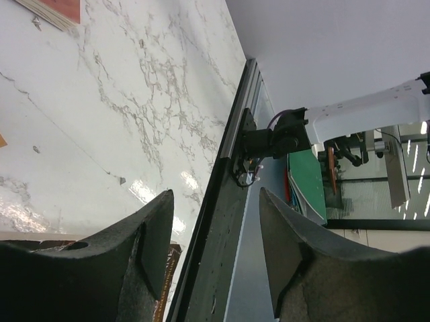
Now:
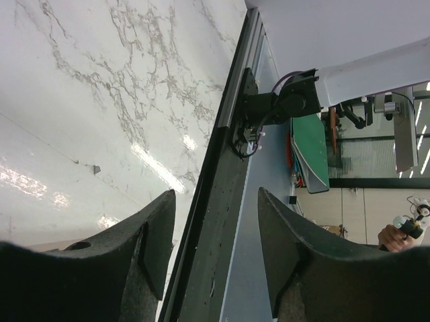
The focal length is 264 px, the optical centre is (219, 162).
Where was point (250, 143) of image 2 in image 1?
[250, 175]
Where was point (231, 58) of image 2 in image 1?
[232, 99]
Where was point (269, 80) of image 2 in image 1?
[266, 120]
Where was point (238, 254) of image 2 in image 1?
[238, 278]
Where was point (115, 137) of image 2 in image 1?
[138, 157]
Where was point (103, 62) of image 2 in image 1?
[132, 97]
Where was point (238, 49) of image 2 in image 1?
[239, 92]
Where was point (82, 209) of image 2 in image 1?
[110, 212]
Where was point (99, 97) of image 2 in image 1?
[127, 124]
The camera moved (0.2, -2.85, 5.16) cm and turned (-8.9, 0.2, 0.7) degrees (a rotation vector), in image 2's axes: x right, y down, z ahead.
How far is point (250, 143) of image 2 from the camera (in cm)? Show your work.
Same point in image 1: (250, 175)
Lens distortion: small
Corrected for the turn = (250, 175) rotated by (8.9, -0.2, -0.7) degrees = (249, 134)
Parallax in y = 134 - 143 = -9 px, too small to triangulate
Depth by eye: about 55.5 cm
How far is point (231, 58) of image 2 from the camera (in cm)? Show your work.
Same point in image 1: (232, 99)
Lens distortion: small
Corrected for the turn = (232, 99) rotated by (8.9, -0.2, -0.7) degrees = (231, 53)
Parallax in y = 53 - 58 = -5 px, too small to triangulate
Depth by eye: about 49.7 cm
